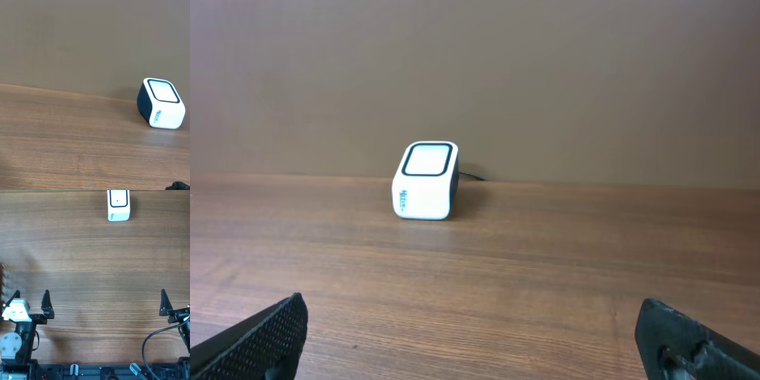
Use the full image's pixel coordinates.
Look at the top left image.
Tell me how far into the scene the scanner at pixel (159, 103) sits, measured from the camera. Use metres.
Close to 0.514 m.
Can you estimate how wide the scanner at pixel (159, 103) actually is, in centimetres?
Around 11.7 cm across.
